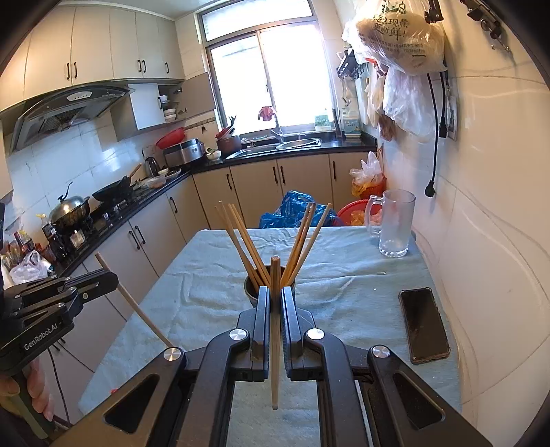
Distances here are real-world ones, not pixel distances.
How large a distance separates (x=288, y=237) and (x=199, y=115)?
1.893m

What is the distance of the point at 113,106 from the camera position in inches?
44.28

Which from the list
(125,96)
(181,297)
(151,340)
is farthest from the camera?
(125,96)

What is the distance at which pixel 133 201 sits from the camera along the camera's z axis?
46.85 inches

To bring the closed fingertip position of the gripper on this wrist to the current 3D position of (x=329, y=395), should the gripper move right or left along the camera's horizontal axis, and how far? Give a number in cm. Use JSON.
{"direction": "right", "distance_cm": 1.6}

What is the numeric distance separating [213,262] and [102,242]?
0.755 m

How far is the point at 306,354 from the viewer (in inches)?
2.88

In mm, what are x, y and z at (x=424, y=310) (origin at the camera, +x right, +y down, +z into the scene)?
(291, 138, 307)

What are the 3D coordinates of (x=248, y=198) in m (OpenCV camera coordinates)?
(-0.184, -0.304, 1.637)

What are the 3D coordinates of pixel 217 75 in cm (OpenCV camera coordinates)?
(-55.1, -165.2, 163.8)

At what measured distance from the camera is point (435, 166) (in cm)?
47.1

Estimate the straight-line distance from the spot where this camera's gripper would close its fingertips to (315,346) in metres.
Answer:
0.058

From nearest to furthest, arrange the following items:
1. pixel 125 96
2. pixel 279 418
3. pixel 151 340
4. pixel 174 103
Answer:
pixel 279 418 < pixel 151 340 < pixel 125 96 < pixel 174 103

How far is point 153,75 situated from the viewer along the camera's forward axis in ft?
3.836

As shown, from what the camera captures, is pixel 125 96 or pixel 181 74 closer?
pixel 125 96

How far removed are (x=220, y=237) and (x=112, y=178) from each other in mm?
1402

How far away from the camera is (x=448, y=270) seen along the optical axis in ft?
1.498

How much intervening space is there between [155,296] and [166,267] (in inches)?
36.96

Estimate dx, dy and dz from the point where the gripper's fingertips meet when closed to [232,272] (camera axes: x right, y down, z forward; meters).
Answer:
(-0.098, 0.051, 0.395)

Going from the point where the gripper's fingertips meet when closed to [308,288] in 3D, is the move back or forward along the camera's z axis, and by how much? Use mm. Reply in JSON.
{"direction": "forward", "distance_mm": 307}

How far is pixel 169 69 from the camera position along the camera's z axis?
51.97 inches

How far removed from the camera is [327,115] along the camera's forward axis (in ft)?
5.352

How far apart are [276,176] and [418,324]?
4.444 feet

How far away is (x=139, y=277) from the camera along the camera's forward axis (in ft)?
3.553

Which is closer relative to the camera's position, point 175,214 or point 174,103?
point 175,214

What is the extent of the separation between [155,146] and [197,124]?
1.616 feet

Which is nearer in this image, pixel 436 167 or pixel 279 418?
pixel 279 418
